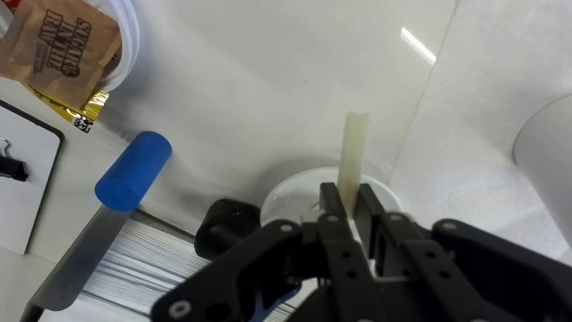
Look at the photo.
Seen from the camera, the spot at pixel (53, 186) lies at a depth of 312 millimeters.
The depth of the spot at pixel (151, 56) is 227 millimeters.
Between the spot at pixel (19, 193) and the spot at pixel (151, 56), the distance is 211 millimeters.
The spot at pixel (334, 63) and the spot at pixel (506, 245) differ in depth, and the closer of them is the spot at pixel (506, 245).
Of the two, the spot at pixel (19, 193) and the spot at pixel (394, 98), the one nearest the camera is the spot at pixel (394, 98).
